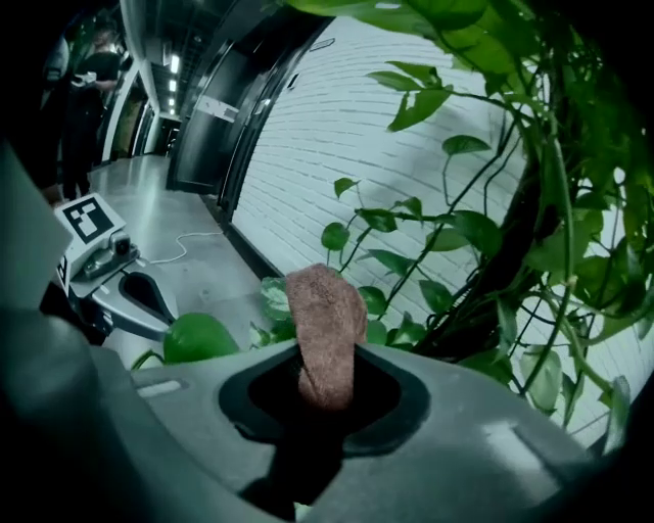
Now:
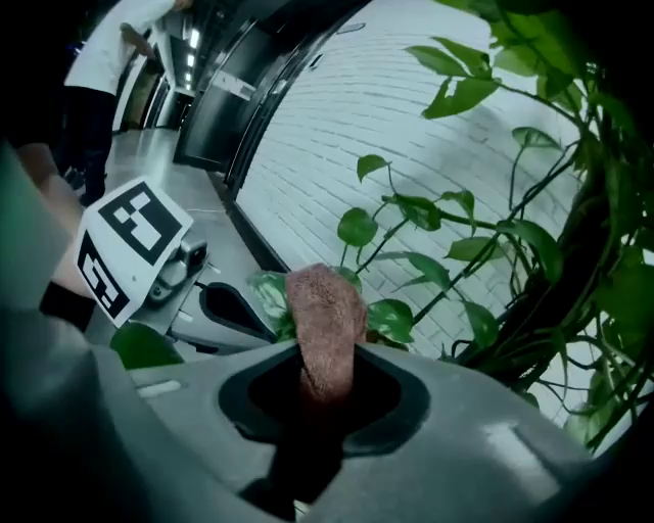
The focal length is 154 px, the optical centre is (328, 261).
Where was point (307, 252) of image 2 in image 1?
[300, 260]
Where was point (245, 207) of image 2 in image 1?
[241, 227]
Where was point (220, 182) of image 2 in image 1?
[213, 204]
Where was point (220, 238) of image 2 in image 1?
[220, 258]
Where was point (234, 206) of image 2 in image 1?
[230, 227]
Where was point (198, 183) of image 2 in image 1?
[193, 207]
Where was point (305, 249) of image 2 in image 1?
[298, 258]
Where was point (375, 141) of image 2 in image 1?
[353, 155]
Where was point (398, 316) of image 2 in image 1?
[373, 298]
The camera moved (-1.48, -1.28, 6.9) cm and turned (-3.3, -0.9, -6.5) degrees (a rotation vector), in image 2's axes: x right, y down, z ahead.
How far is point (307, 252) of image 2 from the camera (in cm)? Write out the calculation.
Match in image 1: (300, 260)
Lens distortion: small
With the camera's turn undone = (300, 260) rotated by (3.3, 0.9, 6.5) degrees = (303, 248)
Parallax in x = 303 - 307 = -4 px, too small to triangulate
Estimated depth ~ 73.0 cm
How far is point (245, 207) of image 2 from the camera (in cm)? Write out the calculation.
Match in image 1: (241, 227)
Lens distortion: too large to triangulate
Estimated depth ~ 107.6 cm
